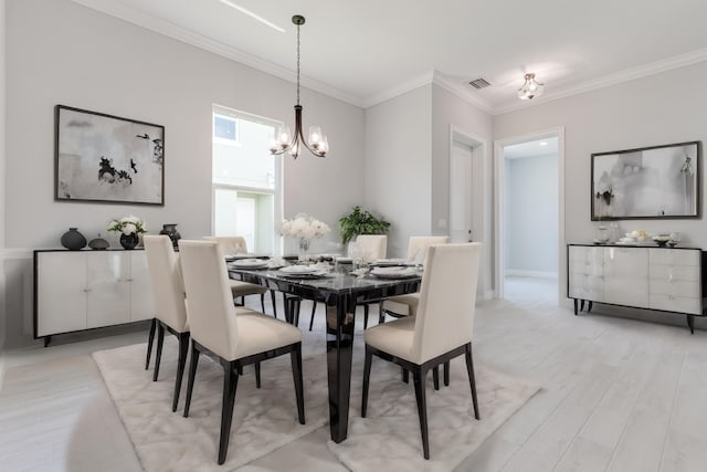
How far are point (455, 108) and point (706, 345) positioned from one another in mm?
3555

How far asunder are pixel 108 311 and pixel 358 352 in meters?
2.11

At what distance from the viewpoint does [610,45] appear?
3.54 meters

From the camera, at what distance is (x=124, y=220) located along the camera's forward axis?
2959 millimetres

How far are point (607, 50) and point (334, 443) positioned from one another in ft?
14.8

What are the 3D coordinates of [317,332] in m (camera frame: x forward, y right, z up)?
(3.35, -0.35, -0.94)

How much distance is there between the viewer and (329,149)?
185 inches

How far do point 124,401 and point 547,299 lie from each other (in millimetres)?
5196

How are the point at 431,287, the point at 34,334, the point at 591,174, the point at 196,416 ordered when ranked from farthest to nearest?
the point at 591,174 → the point at 34,334 → the point at 196,416 → the point at 431,287

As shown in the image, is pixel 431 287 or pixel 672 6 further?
pixel 672 6

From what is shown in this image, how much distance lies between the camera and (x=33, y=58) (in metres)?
2.73

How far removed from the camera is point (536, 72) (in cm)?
412

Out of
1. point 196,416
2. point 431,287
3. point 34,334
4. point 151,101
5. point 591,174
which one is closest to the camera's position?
point 431,287

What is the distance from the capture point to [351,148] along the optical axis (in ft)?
16.2

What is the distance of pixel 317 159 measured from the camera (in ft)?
14.9

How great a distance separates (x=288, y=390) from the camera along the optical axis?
6.72 feet

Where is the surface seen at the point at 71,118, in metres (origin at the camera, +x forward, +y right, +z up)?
(2.87, -2.37, 0.98)

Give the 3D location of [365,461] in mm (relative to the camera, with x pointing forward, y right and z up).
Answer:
(1417, 48, -934)

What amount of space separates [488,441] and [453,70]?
13.0ft

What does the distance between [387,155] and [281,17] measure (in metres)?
2.19

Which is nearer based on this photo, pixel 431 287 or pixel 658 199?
pixel 431 287

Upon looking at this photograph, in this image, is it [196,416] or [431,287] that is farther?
[196,416]

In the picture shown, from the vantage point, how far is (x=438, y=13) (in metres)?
3.11
